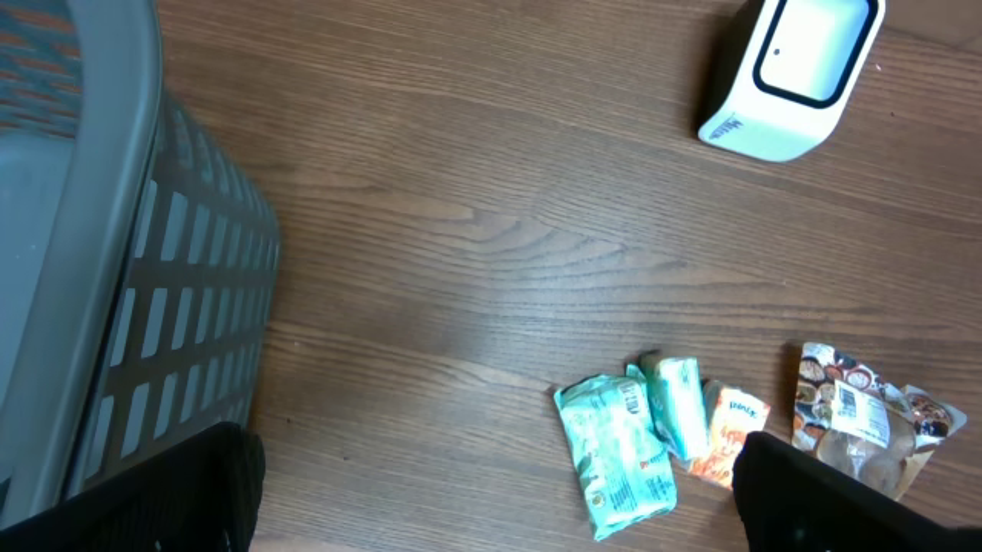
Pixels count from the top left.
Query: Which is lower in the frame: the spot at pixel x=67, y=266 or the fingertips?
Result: the fingertips
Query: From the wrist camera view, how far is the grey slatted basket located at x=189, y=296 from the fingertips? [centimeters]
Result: about 17.3 centimeters
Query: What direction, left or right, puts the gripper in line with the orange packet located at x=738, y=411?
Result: right
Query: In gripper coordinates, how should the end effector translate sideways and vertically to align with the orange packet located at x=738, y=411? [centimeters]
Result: 19.5 centimeters to the right, 19.8 centimeters down
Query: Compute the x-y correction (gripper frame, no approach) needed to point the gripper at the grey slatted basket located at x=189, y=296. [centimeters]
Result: 12.8 centimeters to the left, 2.7 centimeters down
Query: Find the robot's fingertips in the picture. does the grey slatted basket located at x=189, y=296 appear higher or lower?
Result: higher
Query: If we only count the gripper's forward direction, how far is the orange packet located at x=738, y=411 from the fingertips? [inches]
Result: about 9.3 inches
